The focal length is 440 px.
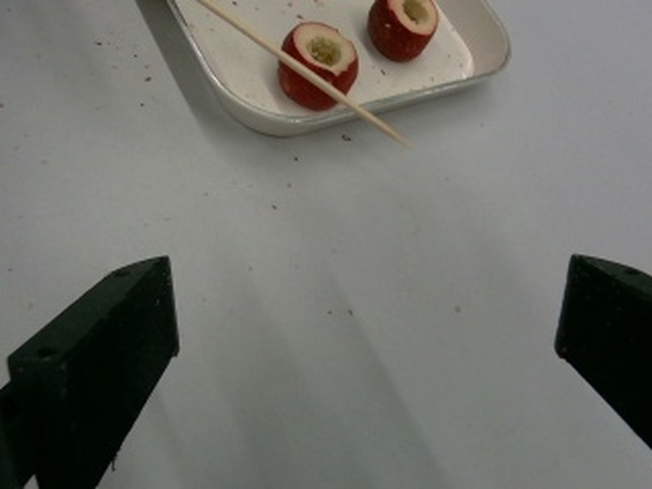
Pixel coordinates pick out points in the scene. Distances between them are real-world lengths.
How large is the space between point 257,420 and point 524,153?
6.71 inches

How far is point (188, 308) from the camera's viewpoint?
13.4 centimetres

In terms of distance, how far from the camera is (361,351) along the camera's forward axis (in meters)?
0.146

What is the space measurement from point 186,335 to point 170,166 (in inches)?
2.29

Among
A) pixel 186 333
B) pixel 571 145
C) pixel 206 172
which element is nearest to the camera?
pixel 186 333

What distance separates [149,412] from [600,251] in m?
0.196

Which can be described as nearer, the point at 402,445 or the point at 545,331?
the point at 402,445

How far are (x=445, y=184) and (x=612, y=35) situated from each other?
0.198 m

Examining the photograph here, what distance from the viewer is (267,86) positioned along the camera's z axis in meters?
0.173

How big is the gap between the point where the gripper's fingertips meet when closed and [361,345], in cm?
4.4

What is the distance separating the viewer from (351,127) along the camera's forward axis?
0.183 meters

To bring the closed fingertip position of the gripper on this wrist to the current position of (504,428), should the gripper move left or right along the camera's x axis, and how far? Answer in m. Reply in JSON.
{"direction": "right", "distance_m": 0.052}

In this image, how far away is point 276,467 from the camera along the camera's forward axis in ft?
0.408

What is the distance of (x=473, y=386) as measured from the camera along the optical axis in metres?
0.154

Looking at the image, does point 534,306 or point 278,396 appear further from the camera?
point 534,306

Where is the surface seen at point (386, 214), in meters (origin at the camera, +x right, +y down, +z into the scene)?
(0.023, -0.011, 0.171)

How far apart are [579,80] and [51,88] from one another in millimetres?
262

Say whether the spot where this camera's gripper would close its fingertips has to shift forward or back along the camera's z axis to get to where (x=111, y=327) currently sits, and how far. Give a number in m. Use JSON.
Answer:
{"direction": "back", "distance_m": 0.046}

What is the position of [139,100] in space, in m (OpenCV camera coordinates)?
(-0.066, -0.051, 0.156)

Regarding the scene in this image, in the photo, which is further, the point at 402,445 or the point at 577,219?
the point at 577,219

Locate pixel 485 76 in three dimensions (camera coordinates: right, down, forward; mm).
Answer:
(70, -74, 193)

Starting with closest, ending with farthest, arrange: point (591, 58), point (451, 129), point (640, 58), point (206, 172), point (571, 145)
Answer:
point (206, 172) < point (451, 129) < point (571, 145) < point (591, 58) < point (640, 58)

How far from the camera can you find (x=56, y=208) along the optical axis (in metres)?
0.133

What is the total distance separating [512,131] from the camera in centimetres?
21.4

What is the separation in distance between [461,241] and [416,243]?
0.068ft

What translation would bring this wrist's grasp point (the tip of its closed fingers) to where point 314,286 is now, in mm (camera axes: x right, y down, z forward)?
(-12, 8, 37)

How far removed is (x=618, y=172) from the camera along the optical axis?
0.229m
